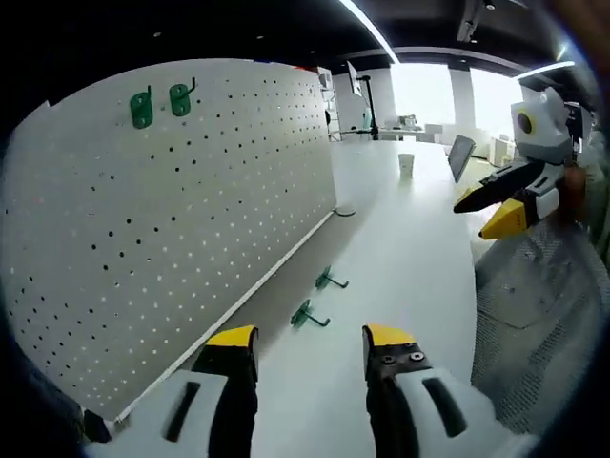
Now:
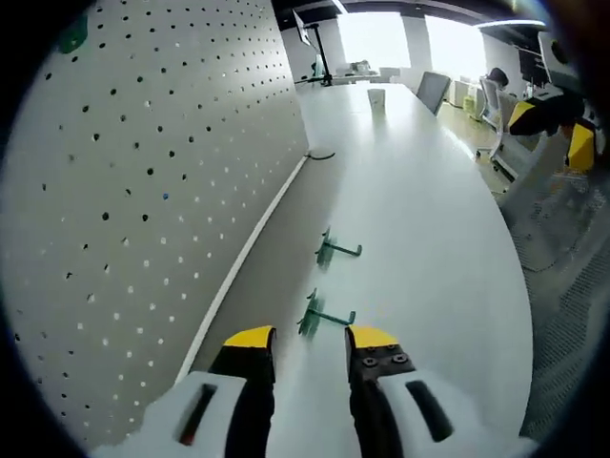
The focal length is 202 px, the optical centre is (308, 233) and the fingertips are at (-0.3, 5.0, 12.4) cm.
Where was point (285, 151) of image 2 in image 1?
[315, 206]
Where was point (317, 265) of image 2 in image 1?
[315, 288]
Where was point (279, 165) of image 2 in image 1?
[308, 217]
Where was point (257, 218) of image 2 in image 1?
[276, 260]
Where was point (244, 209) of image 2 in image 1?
[269, 248]
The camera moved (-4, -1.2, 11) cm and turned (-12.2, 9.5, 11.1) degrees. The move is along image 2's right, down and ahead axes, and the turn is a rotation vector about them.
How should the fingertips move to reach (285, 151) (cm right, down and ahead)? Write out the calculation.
Same point in image 1: (315, 206)
Lens distortion: too large to triangulate
Depth ≈ 31.6 cm
Right of the camera ≈ -3.8 cm
Down from the camera ≈ -13.6 cm
From the fingertips = (right, down, depth) - fingertips = (-3.8, -13.6, 31.6) - (-0.3, 5.0, 12.4) = (-3.5, -18.6, 19.2) cm
Between the fingers? no
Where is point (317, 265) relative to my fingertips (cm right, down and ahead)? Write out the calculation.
Same point in image 1: (315, 288)
Lens distortion: small
Without the rotation = (315, 288) rotated by (12.2, -9.5, -11.1) degrees = (288, 245)
Parallax in x = 288 - 317 = -29 px
Pixels from centre = 288 - 308 = -20 px
Depth = (focal length · move right - pixels from centre · move ahead) / parallax = (202 · (-4) - (-20) · 11) / (-29) = (-808 - (-220)) / (-29) = -588 / (-29) = 20.3 cm
Right of the camera = (x - centre x) · depth / focal length = (317 - 308) · 20.3 / 202 = 0.9 cm
Down from the camera = (y - centre y) · depth / focal length = (265 - 233) · 20.3 / 202 = 3.2 cm
From the fingertips = (right, down, depth) - fingertips = (0.9, 3.2, 20.3) - (-0.3, 5.0, 12.4) = (1.2, -1.8, 7.9) cm
Between the fingers? no
